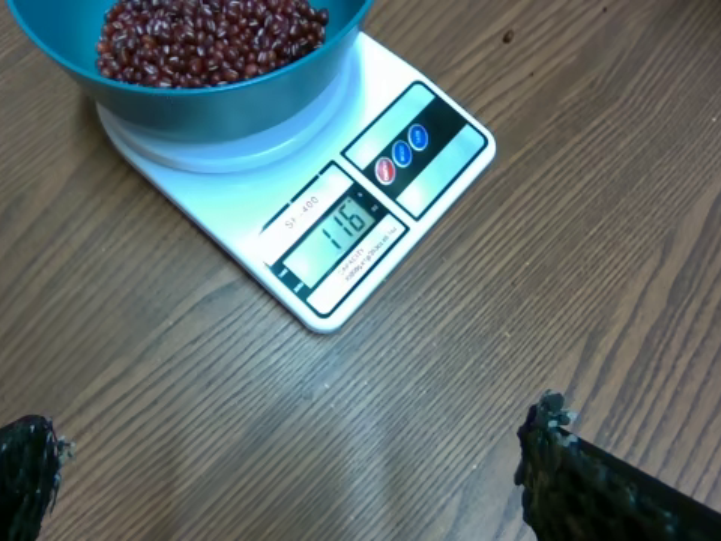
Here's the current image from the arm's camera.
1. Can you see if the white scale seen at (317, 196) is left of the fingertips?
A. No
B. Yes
A.
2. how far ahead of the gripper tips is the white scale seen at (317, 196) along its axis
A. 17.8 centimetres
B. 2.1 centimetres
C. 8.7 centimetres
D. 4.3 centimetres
A.
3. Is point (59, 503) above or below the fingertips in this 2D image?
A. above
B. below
B.
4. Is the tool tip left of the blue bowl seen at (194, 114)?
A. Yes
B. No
B.
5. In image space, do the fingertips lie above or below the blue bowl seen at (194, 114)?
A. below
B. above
A.
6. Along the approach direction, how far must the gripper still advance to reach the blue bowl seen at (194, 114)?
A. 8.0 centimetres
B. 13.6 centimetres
B.
